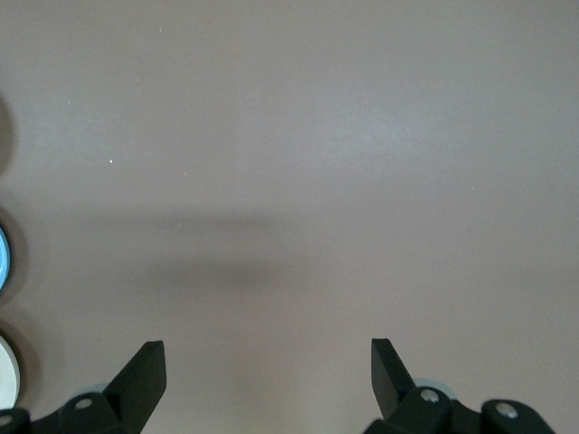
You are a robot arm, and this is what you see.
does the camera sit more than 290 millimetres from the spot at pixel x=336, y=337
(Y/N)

Y.

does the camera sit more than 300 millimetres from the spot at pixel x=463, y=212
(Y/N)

Y.

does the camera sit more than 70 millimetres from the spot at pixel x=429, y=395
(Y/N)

Y.

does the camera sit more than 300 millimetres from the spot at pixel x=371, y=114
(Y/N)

Y.

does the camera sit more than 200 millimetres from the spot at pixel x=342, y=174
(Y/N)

Y.

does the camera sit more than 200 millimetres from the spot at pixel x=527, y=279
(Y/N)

Y.

